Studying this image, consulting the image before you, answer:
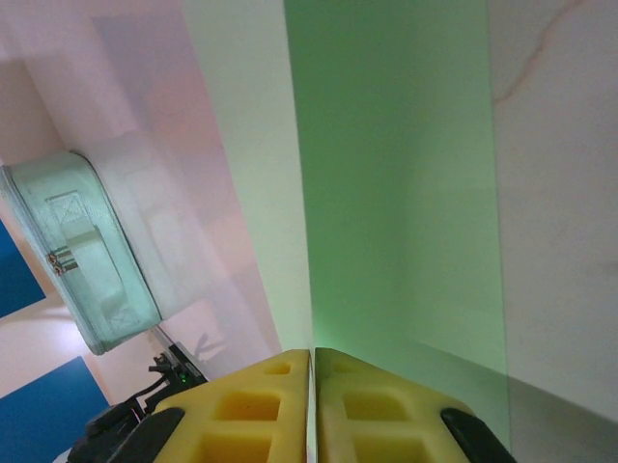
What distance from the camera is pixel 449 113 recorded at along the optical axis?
0.065 m

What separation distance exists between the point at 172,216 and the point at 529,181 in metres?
0.228

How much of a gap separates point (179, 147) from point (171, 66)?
4.2 cm

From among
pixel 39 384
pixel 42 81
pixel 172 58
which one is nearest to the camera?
pixel 172 58

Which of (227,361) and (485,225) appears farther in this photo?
(227,361)

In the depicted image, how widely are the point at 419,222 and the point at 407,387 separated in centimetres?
3.3

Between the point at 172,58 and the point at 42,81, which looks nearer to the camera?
the point at 172,58

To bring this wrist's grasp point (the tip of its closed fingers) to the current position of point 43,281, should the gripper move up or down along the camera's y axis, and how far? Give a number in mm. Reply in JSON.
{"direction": "down", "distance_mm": 50}

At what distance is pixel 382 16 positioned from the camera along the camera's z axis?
67 mm

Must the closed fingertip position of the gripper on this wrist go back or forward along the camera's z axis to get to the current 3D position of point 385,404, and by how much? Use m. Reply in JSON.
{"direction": "back", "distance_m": 0.022}

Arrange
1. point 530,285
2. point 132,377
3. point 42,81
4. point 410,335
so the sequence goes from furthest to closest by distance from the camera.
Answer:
point 132,377
point 42,81
point 410,335
point 530,285

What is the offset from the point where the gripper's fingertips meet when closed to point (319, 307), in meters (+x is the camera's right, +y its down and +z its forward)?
(0.003, -0.007, 0.039)

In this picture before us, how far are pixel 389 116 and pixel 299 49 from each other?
2.9 cm

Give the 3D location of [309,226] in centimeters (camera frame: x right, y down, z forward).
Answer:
(0.1, -0.2, 11.5)

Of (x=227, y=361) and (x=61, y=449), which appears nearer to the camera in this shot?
(x=227, y=361)

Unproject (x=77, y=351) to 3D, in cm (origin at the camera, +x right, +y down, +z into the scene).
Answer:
(-41.0, 21.5, 67.2)

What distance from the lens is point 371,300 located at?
106 millimetres

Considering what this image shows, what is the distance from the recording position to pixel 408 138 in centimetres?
7.3

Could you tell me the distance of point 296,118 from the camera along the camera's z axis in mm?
98

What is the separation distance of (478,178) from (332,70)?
0.038 meters

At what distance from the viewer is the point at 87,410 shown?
2.259 feet

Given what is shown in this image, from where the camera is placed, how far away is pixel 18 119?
594 millimetres

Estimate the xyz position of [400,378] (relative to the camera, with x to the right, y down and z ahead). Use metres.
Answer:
(0.018, 0.029, 0.074)

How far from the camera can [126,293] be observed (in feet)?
1.579

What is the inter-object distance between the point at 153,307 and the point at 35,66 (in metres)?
0.355

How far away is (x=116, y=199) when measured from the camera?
41.5cm

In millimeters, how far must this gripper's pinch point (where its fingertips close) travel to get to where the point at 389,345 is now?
27
